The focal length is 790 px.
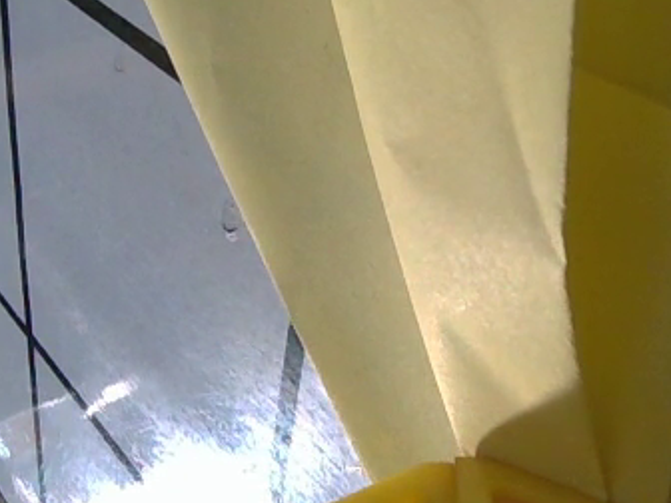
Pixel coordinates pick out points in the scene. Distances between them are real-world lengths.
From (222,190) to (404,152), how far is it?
44mm

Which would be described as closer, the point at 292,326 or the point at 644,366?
the point at 644,366

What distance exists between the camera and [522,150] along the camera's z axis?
71 mm

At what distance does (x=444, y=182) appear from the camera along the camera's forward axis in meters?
0.080

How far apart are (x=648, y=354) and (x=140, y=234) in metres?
0.100

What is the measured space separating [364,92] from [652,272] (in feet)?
0.121

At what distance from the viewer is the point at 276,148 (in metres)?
0.104

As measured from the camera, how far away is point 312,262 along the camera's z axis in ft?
0.343

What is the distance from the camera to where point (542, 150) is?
70 mm

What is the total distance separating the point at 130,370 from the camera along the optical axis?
16.8 cm

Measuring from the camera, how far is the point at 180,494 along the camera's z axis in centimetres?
16.6

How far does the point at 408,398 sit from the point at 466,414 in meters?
0.012

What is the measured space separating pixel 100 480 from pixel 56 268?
55 mm

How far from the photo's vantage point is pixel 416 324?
0.094 metres

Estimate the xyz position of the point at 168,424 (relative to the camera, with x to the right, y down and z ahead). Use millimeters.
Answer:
(-32, 33, 160)

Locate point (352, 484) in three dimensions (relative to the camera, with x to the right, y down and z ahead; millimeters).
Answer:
(3, 33, 115)

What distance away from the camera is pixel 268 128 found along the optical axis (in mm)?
104

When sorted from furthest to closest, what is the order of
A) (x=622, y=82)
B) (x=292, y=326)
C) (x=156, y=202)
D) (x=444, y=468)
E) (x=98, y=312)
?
(x=98, y=312) > (x=156, y=202) > (x=292, y=326) > (x=444, y=468) > (x=622, y=82)

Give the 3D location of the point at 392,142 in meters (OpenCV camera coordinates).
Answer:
(0.006, -0.012, 0.084)

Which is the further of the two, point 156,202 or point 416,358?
point 156,202

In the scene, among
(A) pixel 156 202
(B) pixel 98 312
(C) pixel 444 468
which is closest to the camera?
(C) pixel 444 468
